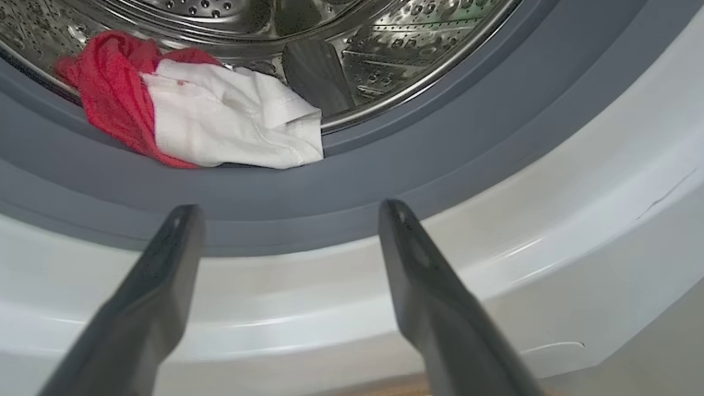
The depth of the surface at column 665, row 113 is 20.5 centimeters.
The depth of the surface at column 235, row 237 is 21.7 centimeters.
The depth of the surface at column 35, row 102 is 20.2 centimeters.
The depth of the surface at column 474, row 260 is 25.1 centimeters.
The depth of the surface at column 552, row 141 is 21.1 centimeters.
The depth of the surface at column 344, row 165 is 24.0 centimeters.
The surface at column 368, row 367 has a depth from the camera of 32.1 centimeters.
